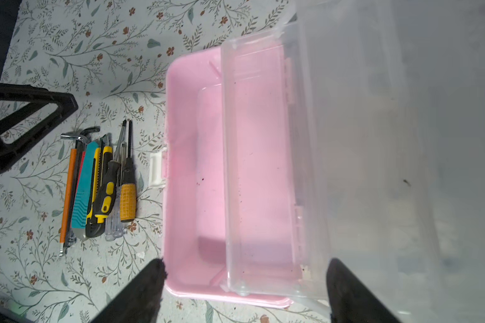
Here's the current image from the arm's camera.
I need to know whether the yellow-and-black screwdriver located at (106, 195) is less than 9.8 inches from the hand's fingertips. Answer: nope
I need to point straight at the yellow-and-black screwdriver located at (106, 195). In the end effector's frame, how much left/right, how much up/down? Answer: left: 8.3 inches; down: 4.6 inches
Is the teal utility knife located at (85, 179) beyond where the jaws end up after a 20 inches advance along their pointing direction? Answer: nope
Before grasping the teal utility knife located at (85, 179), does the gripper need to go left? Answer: yep
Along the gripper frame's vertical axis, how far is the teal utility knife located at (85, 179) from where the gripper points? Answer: down: 4.8 inches
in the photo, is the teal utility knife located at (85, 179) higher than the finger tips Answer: yep
